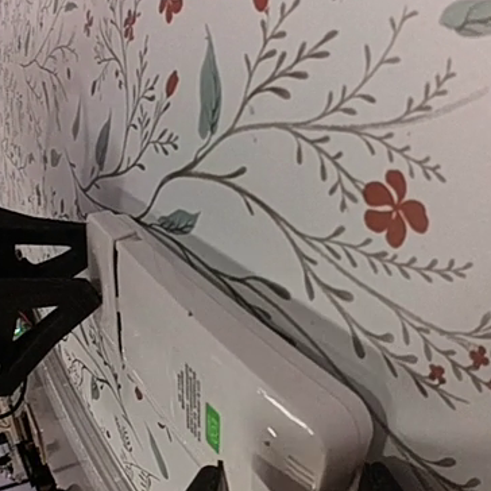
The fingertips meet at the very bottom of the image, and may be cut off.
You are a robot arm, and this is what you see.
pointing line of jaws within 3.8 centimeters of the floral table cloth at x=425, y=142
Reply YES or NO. NO.
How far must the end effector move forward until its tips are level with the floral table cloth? 1.4 centimeters.
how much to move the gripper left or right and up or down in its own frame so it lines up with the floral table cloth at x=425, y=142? Right by 2.3 centimeters, then up by 7.2 centimeters.
